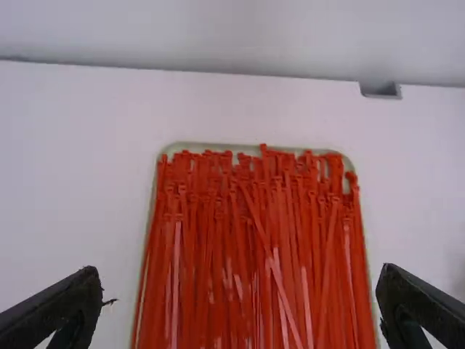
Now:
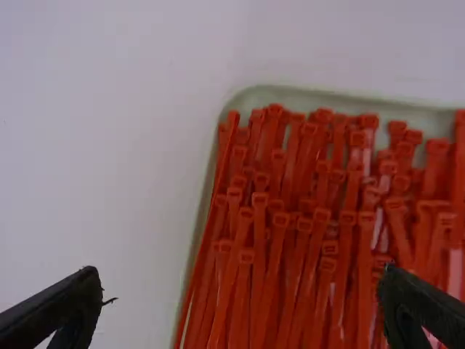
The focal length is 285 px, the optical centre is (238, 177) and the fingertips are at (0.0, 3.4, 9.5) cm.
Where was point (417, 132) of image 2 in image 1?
[248, 156]
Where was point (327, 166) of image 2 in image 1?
[212, 174]
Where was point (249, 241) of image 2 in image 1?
[179, 210]
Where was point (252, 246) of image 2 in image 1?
[181, 212]
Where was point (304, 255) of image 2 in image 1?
[207, 214]
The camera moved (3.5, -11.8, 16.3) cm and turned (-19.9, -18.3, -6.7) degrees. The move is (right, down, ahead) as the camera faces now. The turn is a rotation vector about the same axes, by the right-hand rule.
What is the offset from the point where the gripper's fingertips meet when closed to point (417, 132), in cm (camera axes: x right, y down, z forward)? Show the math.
Match in image 1: (248, 156)
Lens distortion: small
Corrected for the turn = (248, 156) rotated by (19.9, 18.3, 6.7) degrees = (359, 51)
Disparity in y = 51 - 132 = -81 px
Pixels from centre = 51 - 177 = -126 px
Depth = (focal length * move down - pixels from centre * move ahead) / disparity = (285 * (-11.8) - (-126) * 16.3) / (-81) = (-3363 - (-2053.8)) / (-81) = -1309.2 / (-81) = 16.2 cm
Right of the camera = (x - centre x) * depth / focal length = (417 - 238) * 16.2 / 285 = 10.2 cm
Down from the camera = (y - centre y) * depth / focal length = (132 - 177) * 16.2 / 285 = -2.6 cm
Offset = (right, down, depth) - fingertips = (10.2, -2.6, 16.2) - (0.0, 3.4, 9.5) = (10.2, -6.0, 6.7) cm
Between the fingers? no
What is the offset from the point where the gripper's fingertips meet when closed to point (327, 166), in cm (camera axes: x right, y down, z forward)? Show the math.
Match in image 1: (212, 174)
Lens distortion: small
Corrected for the turn = (212, 174) rotated by (19.9, 18.3, 6.7) degrees = (313, 71)
Disparity in y = 71 - 166 = -95 px
Pixels from centre = 71 - 177 = -106 px
Depth = (focal length * move down - pixels from centre * move ahead) / disparity = (285 * (-11.8) - (-106) * 16.3) / (-95) = (-3363 - (-1727.8)) / (-95) = -1635.2 / (-95) = 17.2 cm
Right of the camera = (x - centre x) * depth / focal length = (327 - 238) * 17.2 / 285 = 5.4 cm
Down from the camera = (y - centre y) * depth / focal length = (166 - 177) * 17.2 / 285 = -0.7 cm
Offset = (right, down, depth) - fingertips = (5.4, -0.7, 17.2) - (0.0, 3.4, 9.5) = (5.4, -4.1, 7.7) cm
Between the fingers? no
